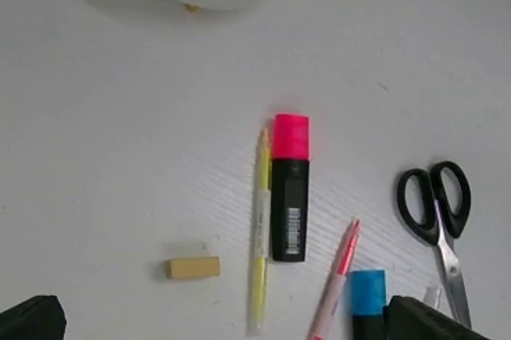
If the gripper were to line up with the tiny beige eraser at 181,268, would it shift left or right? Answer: Left
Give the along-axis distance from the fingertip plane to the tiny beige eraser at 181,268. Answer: Approx. 12.8 cm
